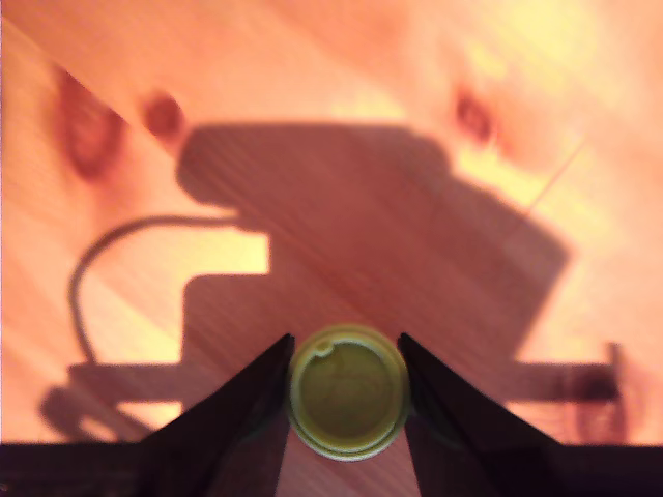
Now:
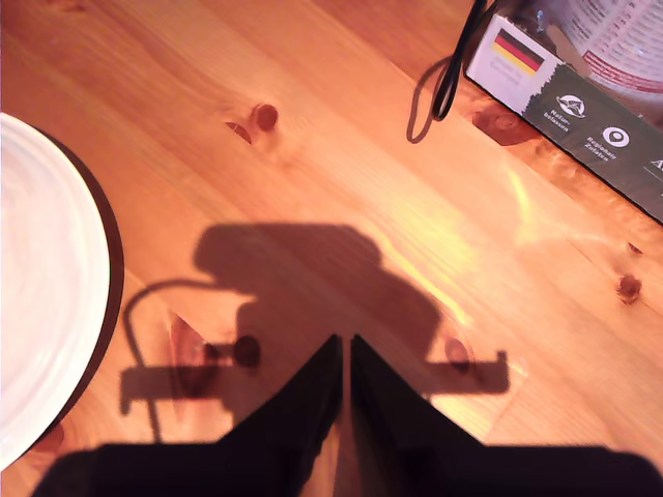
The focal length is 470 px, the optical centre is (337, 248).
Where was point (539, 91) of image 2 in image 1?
out of view
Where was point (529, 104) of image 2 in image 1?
out of view
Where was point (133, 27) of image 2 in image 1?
out of view
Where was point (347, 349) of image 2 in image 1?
on the gripper
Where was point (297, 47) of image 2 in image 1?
out of view
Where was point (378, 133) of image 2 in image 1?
out of view
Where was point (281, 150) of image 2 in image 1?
out of view
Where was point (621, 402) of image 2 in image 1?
out of view
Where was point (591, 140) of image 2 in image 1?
out of view
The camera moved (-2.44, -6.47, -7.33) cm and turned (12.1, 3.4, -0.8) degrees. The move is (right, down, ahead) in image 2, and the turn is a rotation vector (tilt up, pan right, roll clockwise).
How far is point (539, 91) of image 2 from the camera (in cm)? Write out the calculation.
In image 1: out of view, so can't triangulate
Estimated depth ≈ 24.8 cm
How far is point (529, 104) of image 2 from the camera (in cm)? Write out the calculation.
In image 1: out of view, so can't triangulate
Estimated depth ≈ 26.0 cm
